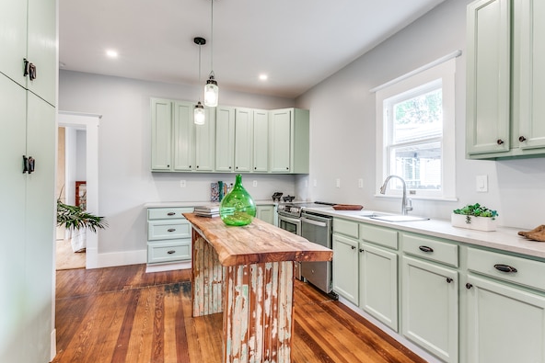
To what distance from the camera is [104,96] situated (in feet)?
13.5

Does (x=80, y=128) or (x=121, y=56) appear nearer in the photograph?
(x=121, y=56)

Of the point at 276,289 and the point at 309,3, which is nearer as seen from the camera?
the point at 276,289

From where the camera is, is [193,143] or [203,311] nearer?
[203,311]

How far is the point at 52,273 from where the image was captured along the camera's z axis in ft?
6.53

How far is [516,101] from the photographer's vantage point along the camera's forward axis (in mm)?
1595

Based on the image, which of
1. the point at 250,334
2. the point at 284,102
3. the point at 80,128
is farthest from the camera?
the point at 284,102

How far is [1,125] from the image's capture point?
1.35 m

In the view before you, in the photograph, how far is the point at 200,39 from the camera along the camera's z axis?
304 cm

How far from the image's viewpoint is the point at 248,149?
455cm

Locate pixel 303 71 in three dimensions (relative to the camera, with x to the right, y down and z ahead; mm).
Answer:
(438, -1561, 3902)

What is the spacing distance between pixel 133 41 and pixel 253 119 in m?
1.98

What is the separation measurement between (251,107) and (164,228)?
2435 millimetres

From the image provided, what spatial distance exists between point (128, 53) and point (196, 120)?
4.59 ft

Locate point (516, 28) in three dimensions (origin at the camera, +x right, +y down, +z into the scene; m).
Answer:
(1.43, -0.89, 1.58)

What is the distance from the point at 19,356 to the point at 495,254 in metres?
2.58

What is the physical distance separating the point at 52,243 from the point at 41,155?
25.0 inches

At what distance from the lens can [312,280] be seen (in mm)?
3259

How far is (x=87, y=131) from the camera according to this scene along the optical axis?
4036 millimetres

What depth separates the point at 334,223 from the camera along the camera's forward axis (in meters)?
2.92

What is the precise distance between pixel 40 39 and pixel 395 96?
116 inches

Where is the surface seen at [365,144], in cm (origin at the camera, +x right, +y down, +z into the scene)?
(111, -44, 328)

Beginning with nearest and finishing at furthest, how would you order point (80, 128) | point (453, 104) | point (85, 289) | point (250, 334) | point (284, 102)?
1. point (250, 334)
2. point (453, 104)
3. point (85, 289)
4. point (80, 128)
5. point (284, 102)
